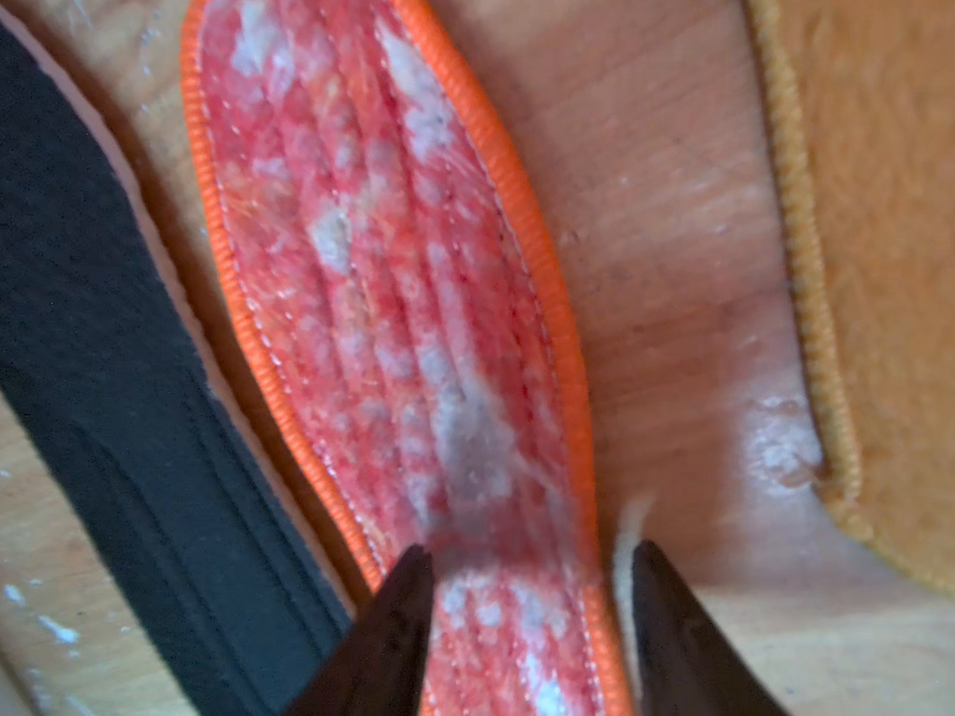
What lateral offset do the fingertips have to make up to be aligned with the red-and-white mottled insole at column 383, row 273? Report lengths in inches. Round it. Return JSON. Use signs: + is left.
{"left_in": 1}
In image space from the wrist cam, does the gripper go up or down toward the red-and-white mottled insole at column 383, row 273? Return JSON.
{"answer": "up"}
